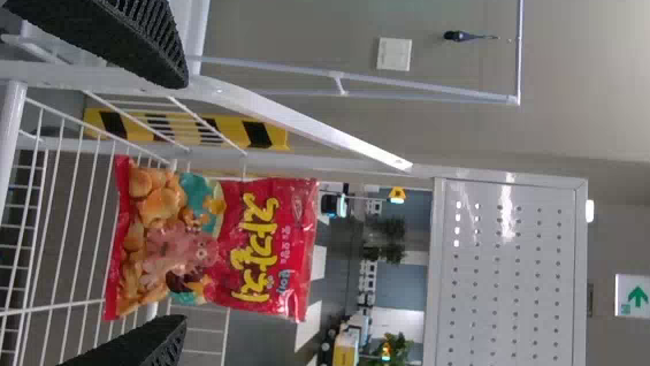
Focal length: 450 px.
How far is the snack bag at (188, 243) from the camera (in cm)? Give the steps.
Physical size ≈ 21.8 cm
Endpoints: (115, 238), (312, 252)
Apparent size = √((312 - 115)² + (252 - 238)²) = 197 px
Depth = focal length · physical size / apparent size = 450 · 21.8 / 197 = 49.8 cm
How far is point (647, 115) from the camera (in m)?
1.57
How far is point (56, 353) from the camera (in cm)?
66.2
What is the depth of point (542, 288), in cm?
54.9
